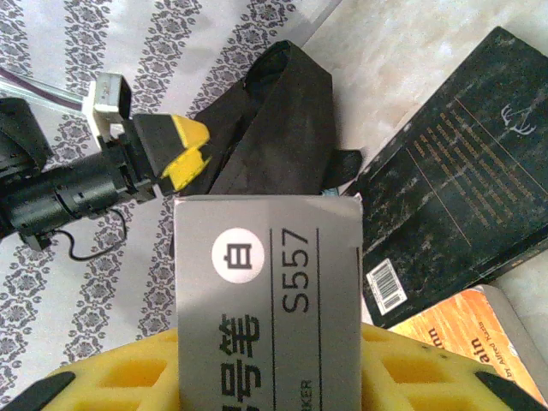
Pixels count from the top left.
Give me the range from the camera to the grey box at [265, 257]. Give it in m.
0.064 m
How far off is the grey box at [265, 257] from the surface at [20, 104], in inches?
14.0 in
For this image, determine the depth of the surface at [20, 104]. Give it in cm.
31.0 cm
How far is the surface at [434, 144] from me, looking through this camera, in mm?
265 mm
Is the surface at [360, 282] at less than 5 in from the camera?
Yes
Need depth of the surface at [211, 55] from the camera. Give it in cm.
65.7 cm
